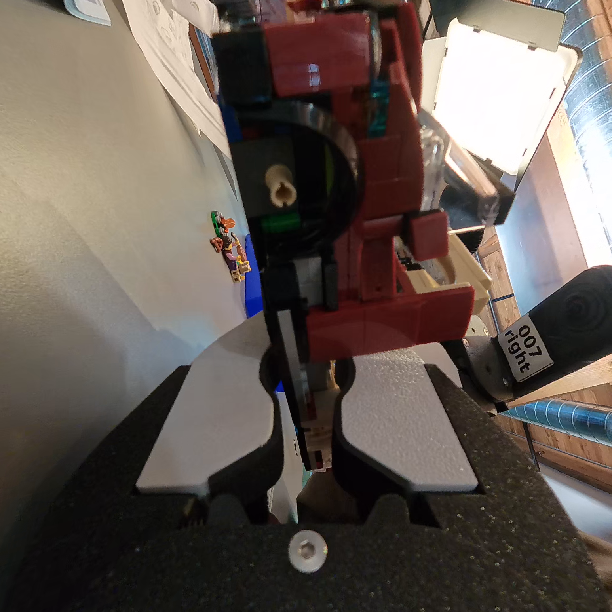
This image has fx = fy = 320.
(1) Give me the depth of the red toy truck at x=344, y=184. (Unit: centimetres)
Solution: 7.4 cm
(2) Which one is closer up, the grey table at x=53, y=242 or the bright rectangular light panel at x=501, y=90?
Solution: the grey table
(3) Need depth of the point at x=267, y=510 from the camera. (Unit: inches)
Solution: 9.4 in
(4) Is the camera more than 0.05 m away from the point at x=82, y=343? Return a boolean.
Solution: true
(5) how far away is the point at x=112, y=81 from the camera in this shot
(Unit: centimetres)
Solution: 17.7 cm
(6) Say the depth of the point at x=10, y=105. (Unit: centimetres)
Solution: 9.7 cm
